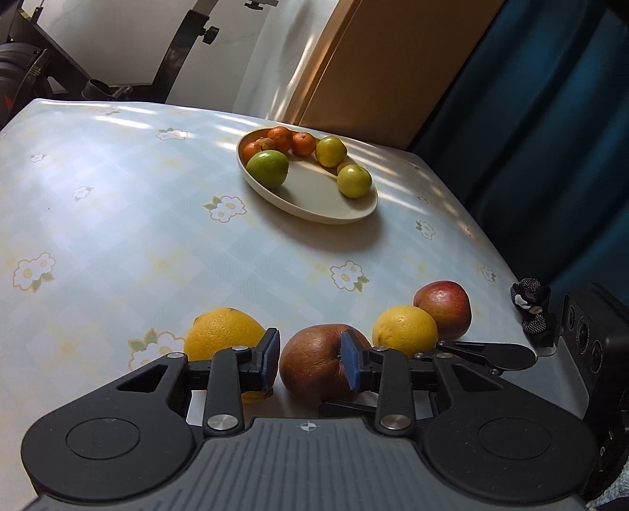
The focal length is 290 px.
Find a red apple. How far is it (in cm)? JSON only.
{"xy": [444, 300], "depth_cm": 27.1}
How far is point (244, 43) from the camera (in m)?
0.819
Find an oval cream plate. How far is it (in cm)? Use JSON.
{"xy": [309, 194], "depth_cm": 36.6}
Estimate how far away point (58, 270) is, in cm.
17.8
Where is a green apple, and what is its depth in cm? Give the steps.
Location: (267, 167)
Edges: (256, 153), (284, 181)
Apparent size = √((284 − 256)² + (181 − 153)²) = 40 px
True size ≈ 4.5 cm
Depth = focal length × true size / apparent size = 290 × 4.5 / 40 = 32.6 cm
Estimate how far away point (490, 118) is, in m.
0.546
